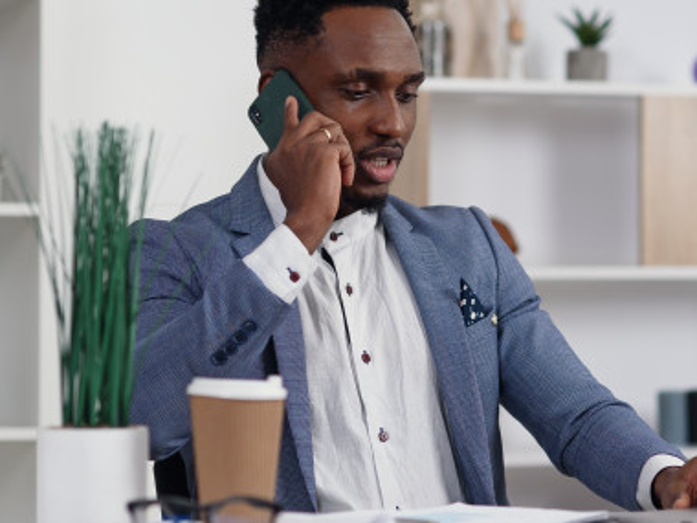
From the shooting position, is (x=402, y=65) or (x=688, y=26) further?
(x=688, y=26)

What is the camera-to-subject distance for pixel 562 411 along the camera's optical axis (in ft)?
7.23

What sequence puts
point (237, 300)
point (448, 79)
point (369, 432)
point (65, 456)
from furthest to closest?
point (448, 79), point (369, 432), point (237, 300), point (65, 456)

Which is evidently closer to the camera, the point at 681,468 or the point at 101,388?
the point at 101,388

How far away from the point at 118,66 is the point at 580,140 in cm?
121

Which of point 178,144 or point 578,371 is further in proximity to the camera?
point 178,144

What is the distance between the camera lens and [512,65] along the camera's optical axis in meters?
4.00

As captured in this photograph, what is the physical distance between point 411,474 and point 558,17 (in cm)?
228

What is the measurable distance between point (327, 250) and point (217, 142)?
5.66 ft

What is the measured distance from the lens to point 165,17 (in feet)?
13.0

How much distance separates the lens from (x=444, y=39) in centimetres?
388

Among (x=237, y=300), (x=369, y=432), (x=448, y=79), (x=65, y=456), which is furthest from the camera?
(x=448, y=79)

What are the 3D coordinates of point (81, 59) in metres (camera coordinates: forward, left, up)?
(3.89, 0.63, 0.48)

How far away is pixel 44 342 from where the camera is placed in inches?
138

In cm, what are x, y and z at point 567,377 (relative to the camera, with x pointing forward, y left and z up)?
(224, -30, -16)

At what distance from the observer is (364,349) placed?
2.20 m

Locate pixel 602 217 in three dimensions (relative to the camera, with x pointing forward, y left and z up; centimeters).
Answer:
(426, -66, 11)

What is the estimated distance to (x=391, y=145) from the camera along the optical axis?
7.38ft

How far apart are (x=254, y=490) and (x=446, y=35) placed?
8.58 ft

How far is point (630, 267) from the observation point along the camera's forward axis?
412 cm

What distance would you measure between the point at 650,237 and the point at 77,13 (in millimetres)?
1487

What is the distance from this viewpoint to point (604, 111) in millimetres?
4255

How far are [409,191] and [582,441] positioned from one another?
178 centimetres
